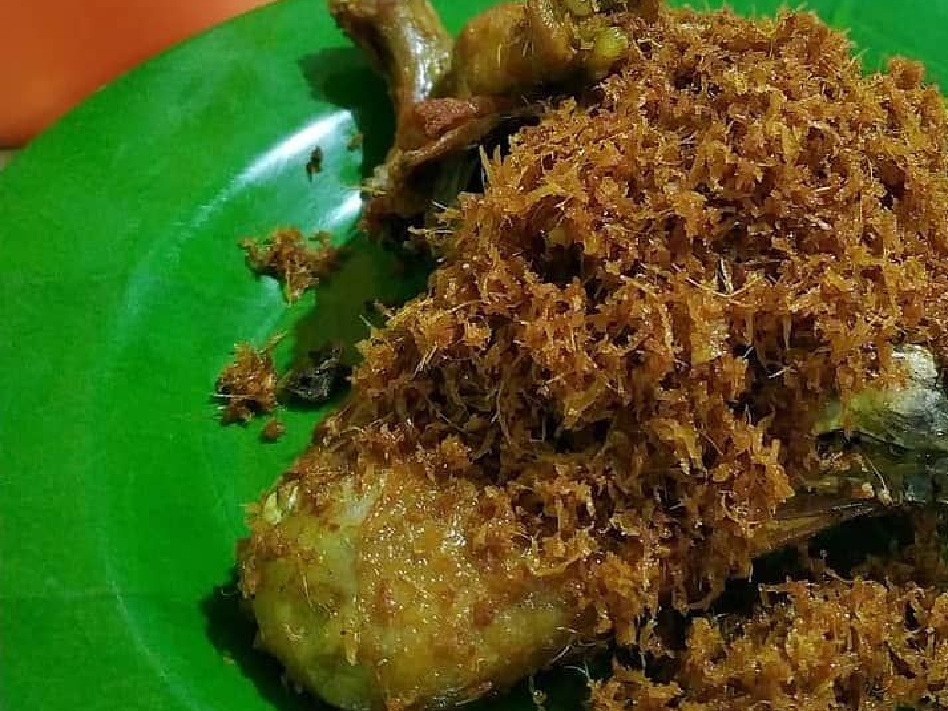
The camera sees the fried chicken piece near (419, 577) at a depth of 32.8 cm.
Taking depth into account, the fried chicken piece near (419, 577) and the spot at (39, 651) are 5.6 cm apart.
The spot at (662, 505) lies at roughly 33.8 cm from the camera.
